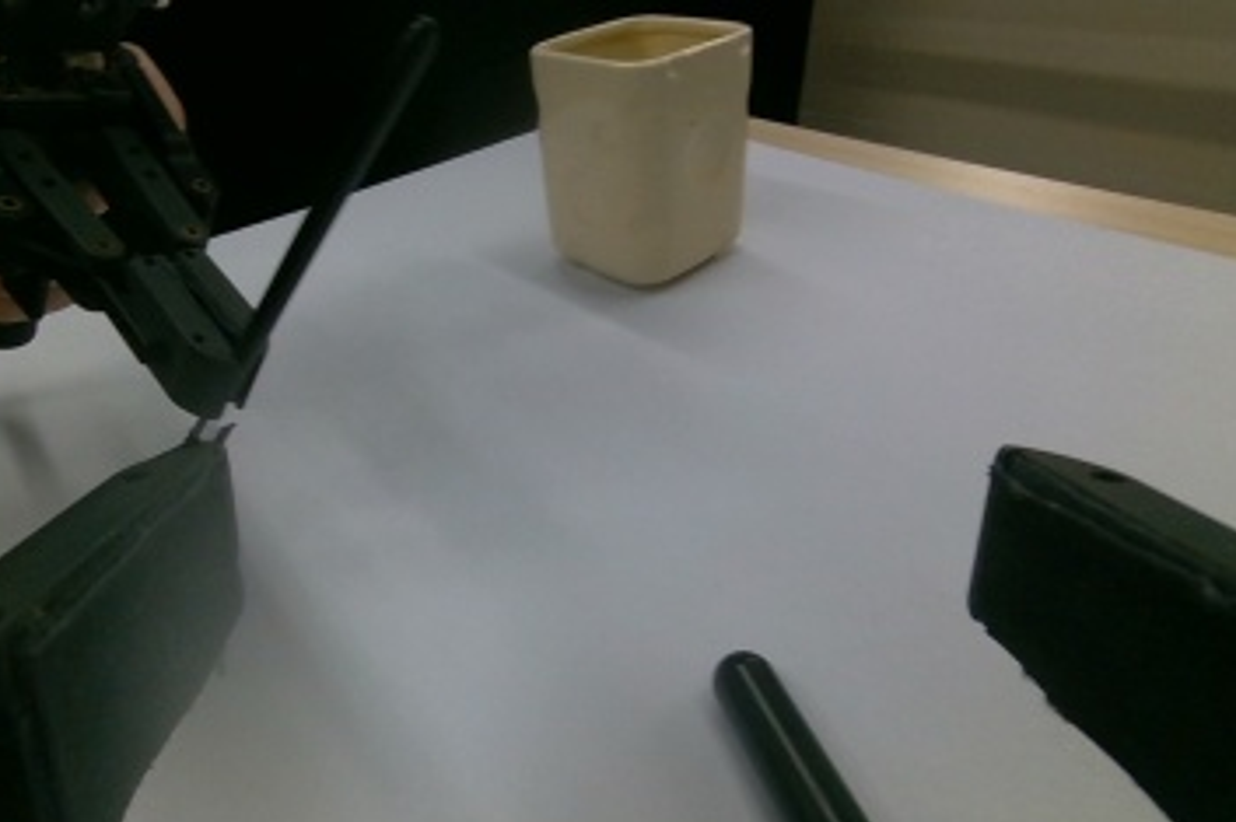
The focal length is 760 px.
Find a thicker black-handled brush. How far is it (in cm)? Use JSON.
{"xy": [793, 743], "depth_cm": 17.3}
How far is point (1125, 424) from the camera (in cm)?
26.3
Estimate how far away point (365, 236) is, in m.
0.484
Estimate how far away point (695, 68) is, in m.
0.324
